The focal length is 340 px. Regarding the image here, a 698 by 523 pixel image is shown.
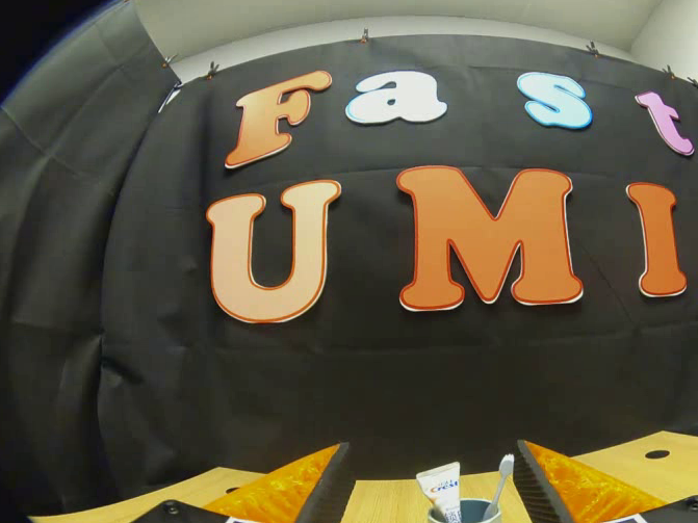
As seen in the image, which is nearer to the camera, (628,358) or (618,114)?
(628,358)

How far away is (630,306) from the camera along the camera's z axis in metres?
0.516

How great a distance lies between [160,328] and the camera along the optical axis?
65.8cm

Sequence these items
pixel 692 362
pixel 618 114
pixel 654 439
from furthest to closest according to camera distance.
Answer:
pixel 618 114 → pixel 692 362 → pixel 654 439

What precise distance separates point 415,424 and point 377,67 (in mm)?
991

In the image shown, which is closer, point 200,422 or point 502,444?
point 502,444

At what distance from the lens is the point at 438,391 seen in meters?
0.551

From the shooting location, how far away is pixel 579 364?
51.5 centimetres

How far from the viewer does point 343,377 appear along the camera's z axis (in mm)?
584

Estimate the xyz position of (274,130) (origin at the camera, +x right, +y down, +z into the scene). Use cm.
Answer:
(-20.1, -36.7, 75.5)

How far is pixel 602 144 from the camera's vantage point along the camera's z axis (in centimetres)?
60.4

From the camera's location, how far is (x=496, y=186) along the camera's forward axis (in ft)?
2.072

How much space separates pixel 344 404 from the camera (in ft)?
1.871

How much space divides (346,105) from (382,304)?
21.80 inches

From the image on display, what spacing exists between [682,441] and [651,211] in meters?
0.610

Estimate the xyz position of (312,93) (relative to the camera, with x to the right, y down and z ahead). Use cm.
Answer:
(-12.5, -50.6, 78.0)

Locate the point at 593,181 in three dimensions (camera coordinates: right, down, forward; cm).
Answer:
(54.6, -24.0, 60.2)

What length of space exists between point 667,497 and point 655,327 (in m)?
0.471

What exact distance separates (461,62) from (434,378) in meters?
0.921

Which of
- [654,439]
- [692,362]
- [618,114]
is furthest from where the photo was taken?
[618,114]

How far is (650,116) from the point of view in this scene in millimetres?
587

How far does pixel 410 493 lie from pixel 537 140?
34.77 inches
